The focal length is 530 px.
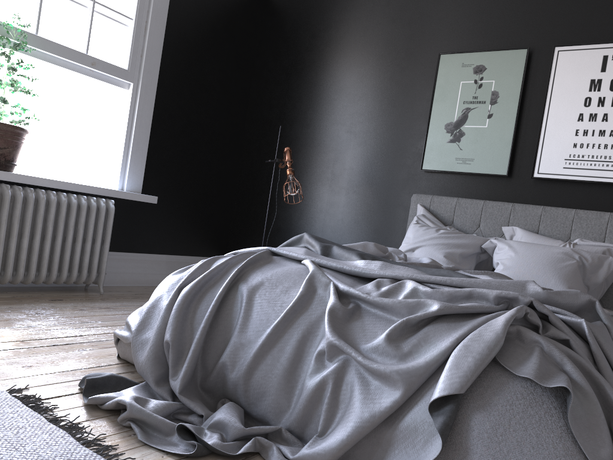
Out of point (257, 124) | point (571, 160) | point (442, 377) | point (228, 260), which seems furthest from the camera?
point (257, 124)

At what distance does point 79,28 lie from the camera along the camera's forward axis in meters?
4.42

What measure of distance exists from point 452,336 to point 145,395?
132 cm

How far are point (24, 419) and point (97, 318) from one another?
179 cm

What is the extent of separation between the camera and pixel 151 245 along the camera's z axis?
5414 mm

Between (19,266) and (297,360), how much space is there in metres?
2.87

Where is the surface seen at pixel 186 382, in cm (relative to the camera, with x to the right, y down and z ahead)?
(-49, 58, 218)

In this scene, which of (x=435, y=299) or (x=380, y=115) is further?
(x=380, y=115)

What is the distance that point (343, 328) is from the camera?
2.07 meters

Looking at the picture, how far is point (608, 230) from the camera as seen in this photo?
385cm

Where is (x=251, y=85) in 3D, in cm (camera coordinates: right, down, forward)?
(-64, -182, 623)

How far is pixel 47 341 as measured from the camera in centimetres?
297

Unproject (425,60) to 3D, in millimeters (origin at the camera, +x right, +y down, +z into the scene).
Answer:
(1110, -1685, 4960)

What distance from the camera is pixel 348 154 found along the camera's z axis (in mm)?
5390

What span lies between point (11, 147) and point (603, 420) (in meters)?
4.02

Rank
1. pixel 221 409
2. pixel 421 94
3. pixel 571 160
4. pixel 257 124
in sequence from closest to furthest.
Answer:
pixel 221 409 < pixel 571 160 < pixel 421 94 < pixel 257 124

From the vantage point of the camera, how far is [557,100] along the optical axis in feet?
13.8

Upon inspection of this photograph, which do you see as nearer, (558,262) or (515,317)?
(515,317)

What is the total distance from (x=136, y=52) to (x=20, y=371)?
3352 mm

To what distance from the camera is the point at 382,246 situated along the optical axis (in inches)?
138

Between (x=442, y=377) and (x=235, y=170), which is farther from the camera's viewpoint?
(x=235, y=170)

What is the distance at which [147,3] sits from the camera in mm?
4864

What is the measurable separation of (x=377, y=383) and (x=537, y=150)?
3.16m
